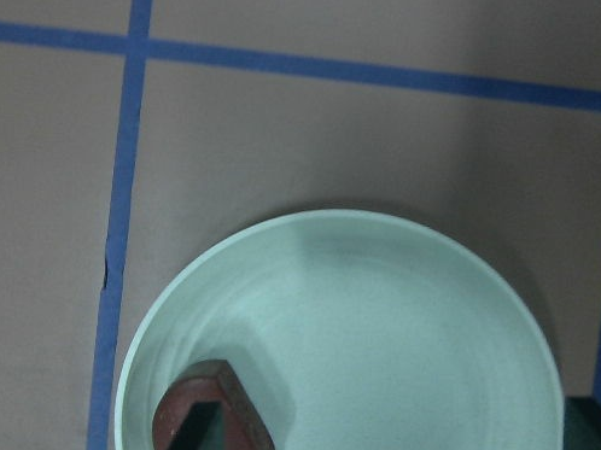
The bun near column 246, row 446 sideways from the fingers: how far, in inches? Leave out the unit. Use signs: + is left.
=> 2.1
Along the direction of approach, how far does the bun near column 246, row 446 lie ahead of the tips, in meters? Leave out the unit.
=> 0.071
